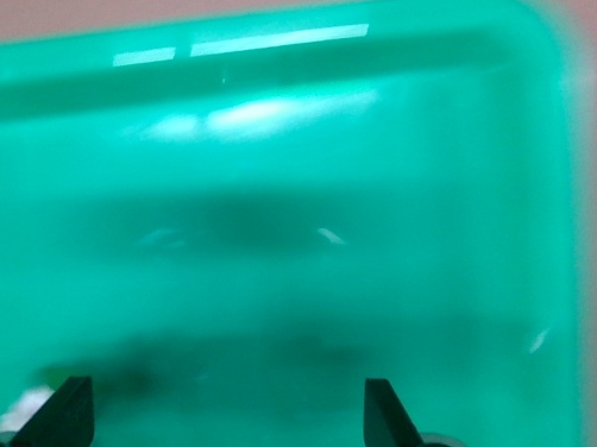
[INFO] the green tray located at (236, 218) offset from the fingertips along pointing direction: 41 millimeters
[INFO] the green tray in-plane gripper correction: Right by 0 millimeters, up by 57 millimeters
